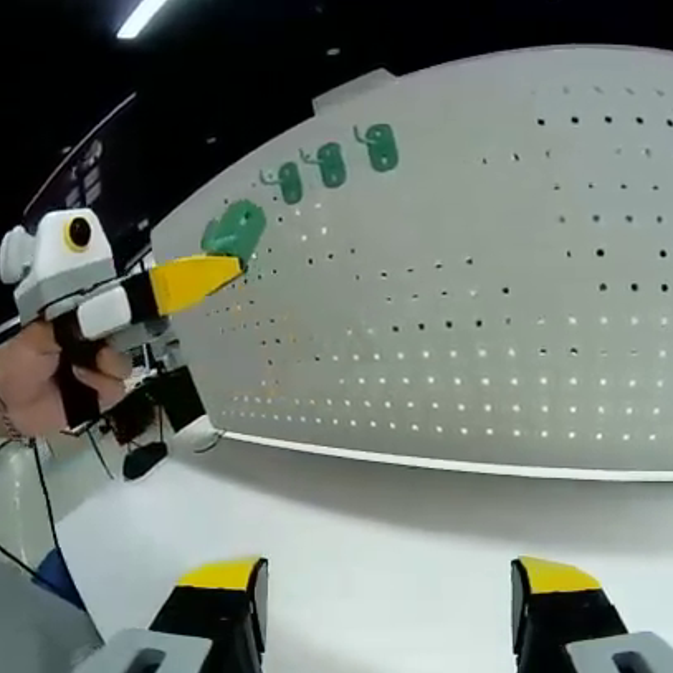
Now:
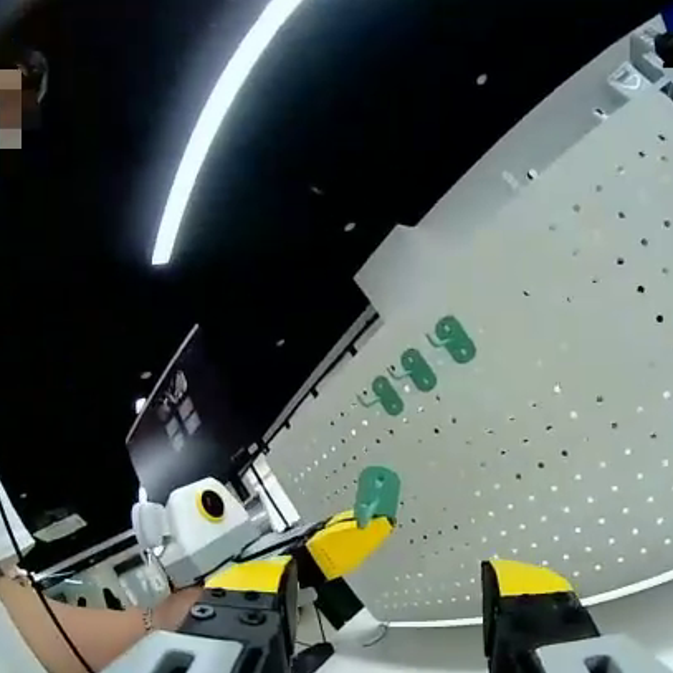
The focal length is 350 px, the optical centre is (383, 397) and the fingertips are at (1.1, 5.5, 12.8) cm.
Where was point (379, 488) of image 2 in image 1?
[241, 225]
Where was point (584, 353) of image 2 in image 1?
[507, 234]
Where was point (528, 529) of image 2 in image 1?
[386, 385]
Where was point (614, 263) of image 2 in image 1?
[581, 182]
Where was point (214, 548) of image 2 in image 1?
[67, 277]
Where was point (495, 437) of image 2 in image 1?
[386, 280]
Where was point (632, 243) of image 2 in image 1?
[609, 178]
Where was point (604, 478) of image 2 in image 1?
[479, 367]
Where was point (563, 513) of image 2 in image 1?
[427, 383]
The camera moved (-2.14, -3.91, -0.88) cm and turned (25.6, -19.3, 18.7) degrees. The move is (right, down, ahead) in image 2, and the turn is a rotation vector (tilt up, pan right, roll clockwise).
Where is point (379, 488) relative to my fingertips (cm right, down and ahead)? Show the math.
Match in image 1: (241, 225)
Lens distortion: too large to triangulate
Estimated depth ~ 19.6 cm
Right of the camera = (x - centre x) * depth / focal length = (379 - 383) * 19.6 / 350 = -0.2 cm
Down from the camera = (y - centre y) * depth / focal length = (488 - 397) * 19.6 / 350 = 5.1 cm
Offset = (right, down, depth) - fingertips = (-0.2, 5.1, 19.6) - (1.1, 5.5, 12.8) = (-1.3, -0.4, 6.8) cm
Between the fingers? no
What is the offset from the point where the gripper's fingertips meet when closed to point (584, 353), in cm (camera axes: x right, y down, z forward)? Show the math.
Match in image 1: (507, 234)
Lens distortion: too large to triangulate
Estimated depth ~ 24.1 cm
Right of the camera ~ 15.8 cm
Down from the camera ~ -3.5 cm
Offset = (right, down, depth) - fingertips = (15.8, -3.5, 24.1) - (1.1, 5.5, 12.8) = (14.7, -9.0, 11.3) cm
Between the fingers? no
